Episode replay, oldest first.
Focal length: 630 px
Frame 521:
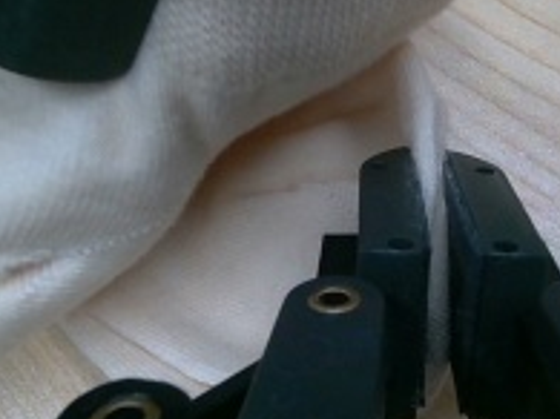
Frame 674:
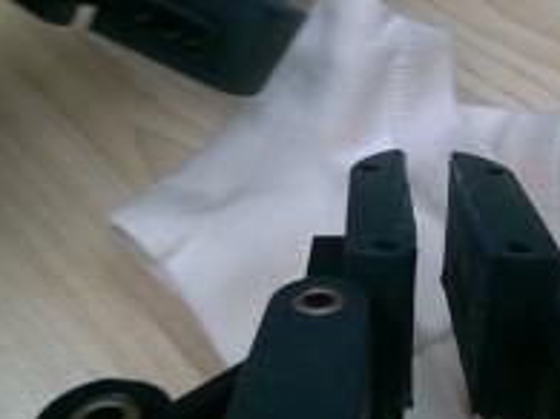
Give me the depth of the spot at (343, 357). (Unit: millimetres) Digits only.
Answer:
61
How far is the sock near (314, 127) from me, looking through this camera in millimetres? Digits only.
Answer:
122
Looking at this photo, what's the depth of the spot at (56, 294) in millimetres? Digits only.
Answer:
168
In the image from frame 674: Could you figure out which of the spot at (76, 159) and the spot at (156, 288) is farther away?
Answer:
spot at (76, 159)
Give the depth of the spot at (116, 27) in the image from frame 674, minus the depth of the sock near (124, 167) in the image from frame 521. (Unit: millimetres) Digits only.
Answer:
48
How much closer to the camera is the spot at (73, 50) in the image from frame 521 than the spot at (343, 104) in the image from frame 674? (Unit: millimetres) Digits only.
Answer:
50
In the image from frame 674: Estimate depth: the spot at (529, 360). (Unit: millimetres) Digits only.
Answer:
74
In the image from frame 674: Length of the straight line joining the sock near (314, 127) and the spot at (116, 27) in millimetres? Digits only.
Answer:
46
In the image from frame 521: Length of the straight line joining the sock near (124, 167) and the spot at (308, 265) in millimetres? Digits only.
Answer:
34
